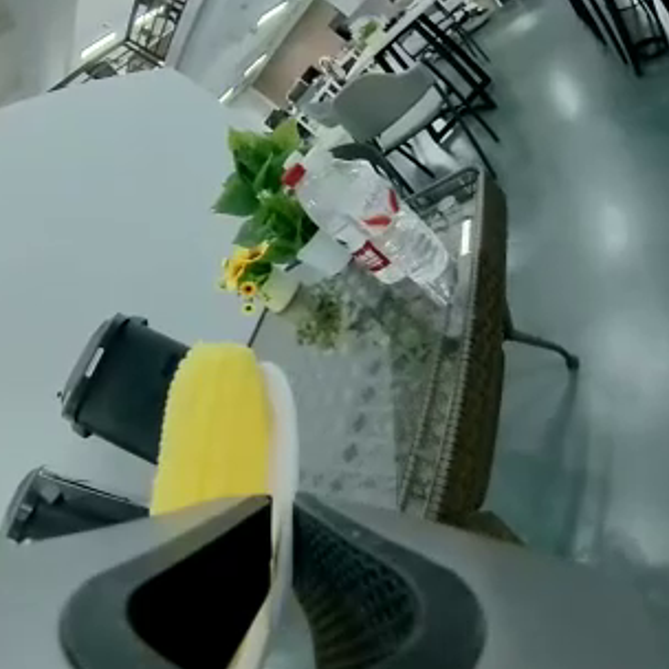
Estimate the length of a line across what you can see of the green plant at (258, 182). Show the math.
Actual span ≈ 24.0 cm
Opposite edges: (249, 134), (273, 263)
Span in the image = √((273 − 249)² + (263 − 134)²) = 131 px
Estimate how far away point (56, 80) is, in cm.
360.4
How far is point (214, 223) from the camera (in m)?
2.26
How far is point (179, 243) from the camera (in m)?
2.08
